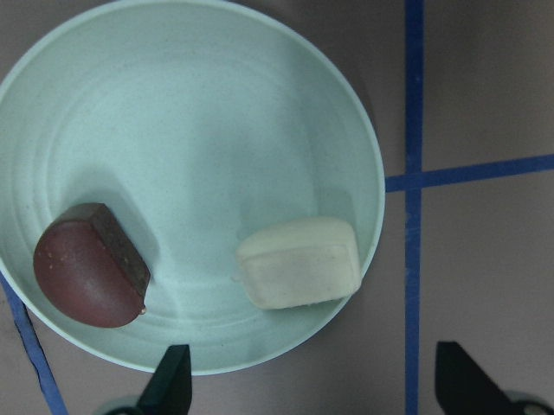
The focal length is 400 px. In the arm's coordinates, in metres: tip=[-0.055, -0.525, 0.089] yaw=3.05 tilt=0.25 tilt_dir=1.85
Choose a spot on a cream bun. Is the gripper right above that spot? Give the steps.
Cream bun: at (302, 261)
Where the gripper would land: (295, 292)
Error right in the image ~ 0.003 m
Error up in the image ~ 0.017 m
Image right, in the arm's axes = (cos(yaw), sin(yaw)) = (cos(3.05), sin(3.05)) = (-0.996, 0.091)
Image up, in the arm's axes = (-sin(yaw), cos(yaw)) = (-0.091, -0.996)
Move = error right * image right + error up * image up = 0.003 * (-0.996, 0.091) + 0.017 * (-0.091, -0.996) = (-0.005, -0.017) m
New position = tip + move = (-0.055, -0.525) + (-0.005, -0.017) = (-0.060, -0.542) m
Distance to move = sqrt((-0.005)**2 + (-0.017)**2) = 0.018 m
Lined up (within 0.02 m)? 0.018 < 0.02, so yes
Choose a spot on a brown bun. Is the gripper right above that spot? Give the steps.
Brown bun: at (91, 276)
Where the gripper would land: (295, 292)
Error right in the image ~ -0.099 m
Error up in the image ~ 0.014 m
Image right, in the arm's axes = (cos(yaw), sin(yaw)) = (cos(3.05), sin(3.05)) = (-0.996, 0.091)
Image up, in the arm's axes = (-sin(yaw), cos(yaw)) = (-0.091, -0.996)
Move = error right * image right + error up * image up = -0.099 * (-0.996, 0.091) + 0.014 * (-0.091, -0.996) = (0.097, -0.023) m
New position = tip + move = (-0.055, -0.525) + (0.097, -0.023) = (0.042, -0.548) m
Distance to move = sqrt(0.097**2 + (-0.023)**2) = 0.100 m
Lined up (within 0.02 m)? 0.100 >= 0.02, so no
